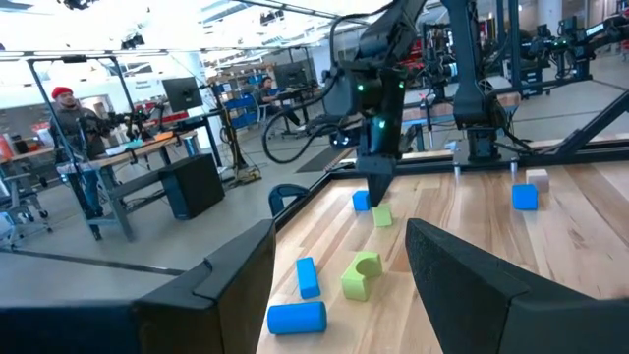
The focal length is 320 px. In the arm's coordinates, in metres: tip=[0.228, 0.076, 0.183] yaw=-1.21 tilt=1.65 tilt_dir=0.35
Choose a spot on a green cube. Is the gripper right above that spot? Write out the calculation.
Green cube: pixel (382, 215)
Where the gripper would land: below the picture
Gap right in the picture ≈ 0.063 m
Gap up in the picture ≈ 0.409 m
Picture right, in the arm's axes = (cos(yaw), sin(yaw)) = (cos(-1.21), sin(-1.21)) = (0.353, -0.936)
Picture up, in the arm's axes = (-sin(yaw), cos(yaw)) = (0.936, 0.353)
Move = gap right × picture right + gap up × picture up = 0.063 × (0.353, -0.936) + 0.409 × (0.936, 0.353) = (0.405, 0.085) m
Target = tip + move = (0.228, 0.076) + (0.405, 0.085) = (0.633, 0.161) m
Distance to move = √(0.405² + 0.085²) = 0.414 m
Lined up (within 0.02 m)? 0.414 ≥ 0.02, so no
